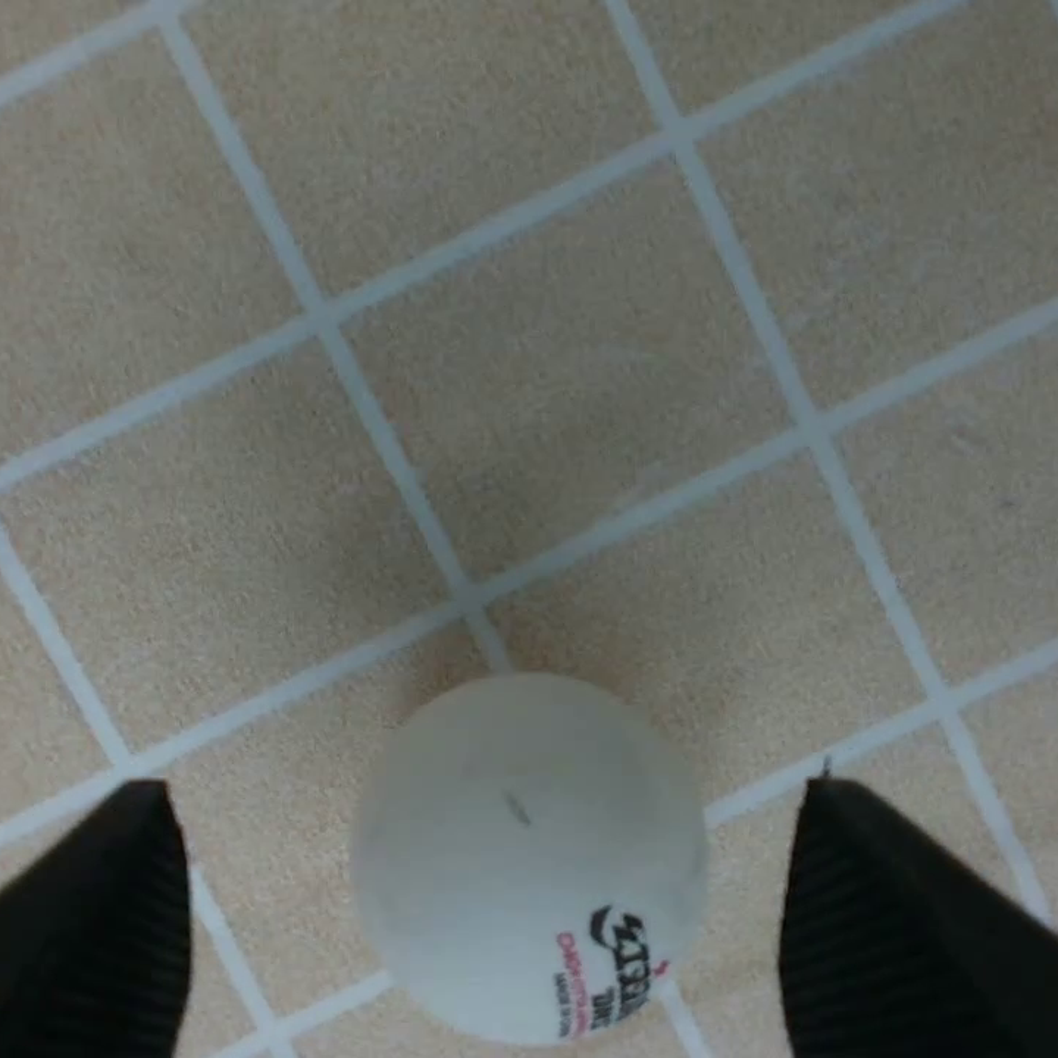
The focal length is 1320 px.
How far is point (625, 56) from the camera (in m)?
0.156
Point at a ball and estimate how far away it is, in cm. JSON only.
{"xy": [532, 813], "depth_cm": 13.0}
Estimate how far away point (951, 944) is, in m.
0.087
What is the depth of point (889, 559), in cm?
16.6
